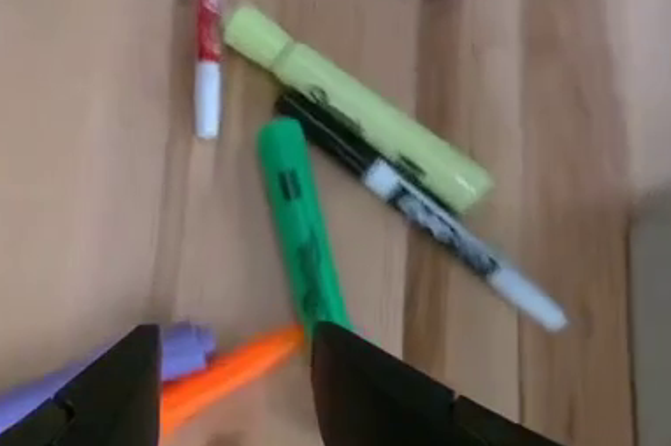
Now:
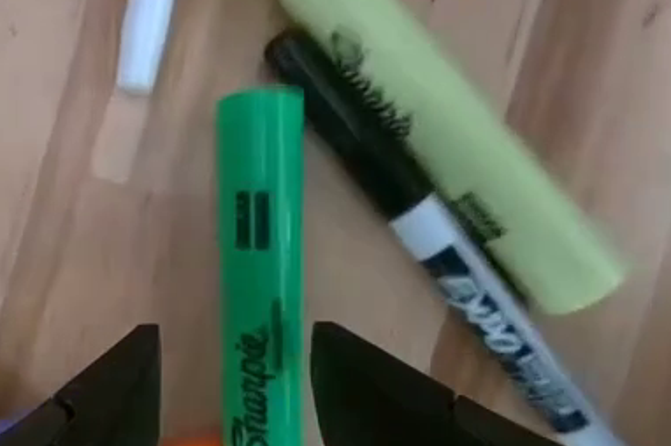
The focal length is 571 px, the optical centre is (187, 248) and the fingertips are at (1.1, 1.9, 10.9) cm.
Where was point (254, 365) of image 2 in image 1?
[307, 262]
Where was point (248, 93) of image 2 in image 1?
[271, 125]
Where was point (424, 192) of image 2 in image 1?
[377, 160]
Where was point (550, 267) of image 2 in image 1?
[455, 184]
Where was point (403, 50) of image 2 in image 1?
[348, 91]
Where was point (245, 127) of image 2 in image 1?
[272, 141]
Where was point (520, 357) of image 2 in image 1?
[453, 237]
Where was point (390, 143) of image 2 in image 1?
[352, 138]
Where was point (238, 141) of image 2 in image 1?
[270, 149]
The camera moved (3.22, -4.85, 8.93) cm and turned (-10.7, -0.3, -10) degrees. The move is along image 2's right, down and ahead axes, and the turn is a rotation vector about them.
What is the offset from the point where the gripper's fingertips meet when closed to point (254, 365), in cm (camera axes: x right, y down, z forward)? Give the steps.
Same point in image 1: (307, 262)
Lens distortion: small
With the camera's turn undone = (307, 262) rotated by (10.7, 0.3, 10) degrees = (316, 176)
Parallax in y = 176 - 365 = -189 px
Pixels from centre = 176 - 248 = -72 px
Depth = (focal length * move down - pixels from centre * move ahead) / parallax = (571 * (-4.85) - (-72) * 8.93) / (-189) = (-2769.35 - (-642.96)) / (-189) = -2126.39 / (-189) = 11.3 cm
Right of the camera = (x - centre x) * depth / focal length = (254 - 187) * 11.3 / 571 = 1.3 cm
Down from the camera = (y - centre y) * depth / focal length = (365 - 248) * 11.3 / 571 = 2.3 cm
From the fingertips = (right, down, depth) - fingertips = (1.3, 2.3, 11.3) - (1.1, 1.9, 10.9) = (0.2, 0.4, 0.4) cm
Between the fingers? yes
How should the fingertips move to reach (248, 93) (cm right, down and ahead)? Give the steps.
Same point in image 1: (271, 125)
Lens distortion: small
With the camera's turn undone = (271, 125) rotated by (10.7, 0.3, 10) degrees = (310, 26)
Parallax in y = 26 - 93 = -67 px
Pixels from centre = 26 - 248 = -222 px
Depth = (focal length * move down - pixels from centre * move ahead) / parallax = (571 * (-4.85) - (-222) * 8.93) / (-67) = (-2769.35 - (-1982.46)) / (-67) = -786.89 / (-67) = 11.7 cm
Right of the camera = (x - centre x) * depth / focal length = (248 - 187) * 11.7 / 571 = 1.2 cm
Down from the camera = (y - centre y) * depth / focal length = (93 - 248) * 11.7 / 571 = -3.2 cm
From the fingertips = (right, down, depth) - fingertips = (1.2, -3.2, 11.7) - (1.1, 1.9, 10.9) = (0.1, -5.1, 0.8) cm
Between the fingers? no
